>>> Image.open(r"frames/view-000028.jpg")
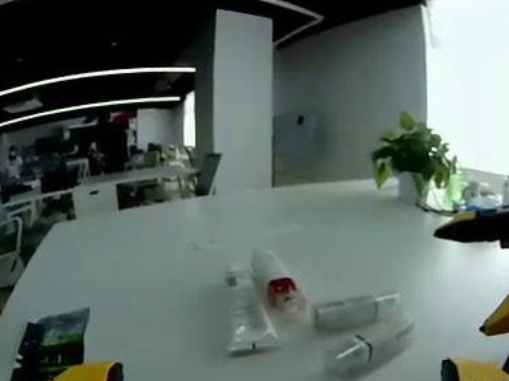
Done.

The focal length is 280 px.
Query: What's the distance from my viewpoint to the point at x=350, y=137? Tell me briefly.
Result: Somewhere near 2.96 meters.
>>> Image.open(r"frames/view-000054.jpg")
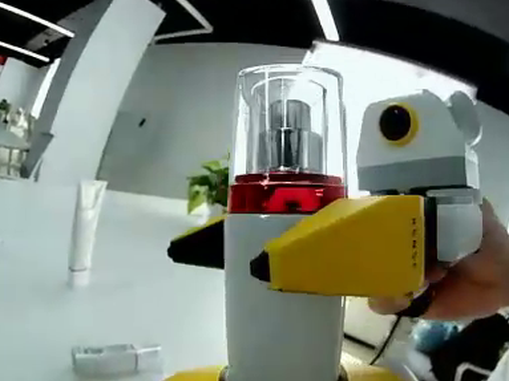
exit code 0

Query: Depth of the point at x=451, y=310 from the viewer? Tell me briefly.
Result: Around 0.15 meters.
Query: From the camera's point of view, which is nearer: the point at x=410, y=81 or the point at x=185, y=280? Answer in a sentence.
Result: That's the point at x=185, y=280.
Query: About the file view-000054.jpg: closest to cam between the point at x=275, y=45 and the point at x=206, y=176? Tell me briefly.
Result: The point at x=206, y=176, I think.
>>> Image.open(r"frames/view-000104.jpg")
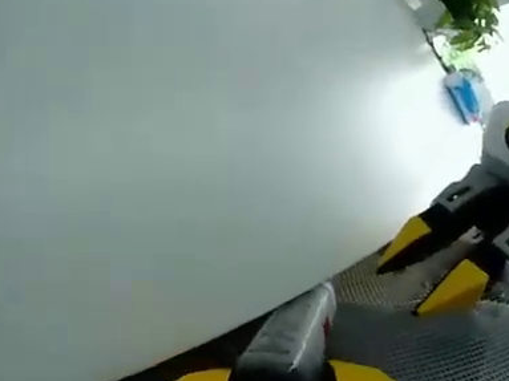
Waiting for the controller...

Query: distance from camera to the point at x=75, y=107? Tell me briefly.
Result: Maybe 0.10 meters.
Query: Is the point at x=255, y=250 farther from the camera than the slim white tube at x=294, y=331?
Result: yep
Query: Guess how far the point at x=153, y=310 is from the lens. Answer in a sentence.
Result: The camera is 0.10 meters from the point at x=153, y=310.
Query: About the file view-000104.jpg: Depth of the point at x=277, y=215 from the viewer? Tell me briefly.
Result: Roughly 0.15 meters.
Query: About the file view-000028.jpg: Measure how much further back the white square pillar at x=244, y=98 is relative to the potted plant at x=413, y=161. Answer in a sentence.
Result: It's 2.03 meters farther away.
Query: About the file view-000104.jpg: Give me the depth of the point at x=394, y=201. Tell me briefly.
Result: Roughly 0.23 meters.
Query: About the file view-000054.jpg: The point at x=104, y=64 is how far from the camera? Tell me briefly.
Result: Approximately 2.41 meters.
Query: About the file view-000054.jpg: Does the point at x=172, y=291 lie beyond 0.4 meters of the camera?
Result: yep
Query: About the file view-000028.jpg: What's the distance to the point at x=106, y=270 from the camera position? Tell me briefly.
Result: 0.50 meters or so.
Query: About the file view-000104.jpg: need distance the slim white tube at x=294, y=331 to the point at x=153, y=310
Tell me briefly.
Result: Around 0.06 meters, point to point.
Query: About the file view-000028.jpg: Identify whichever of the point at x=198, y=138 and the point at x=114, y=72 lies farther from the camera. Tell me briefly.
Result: Looks like the point at x=114, y=72.
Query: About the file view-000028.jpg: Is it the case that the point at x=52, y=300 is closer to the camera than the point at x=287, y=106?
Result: yep
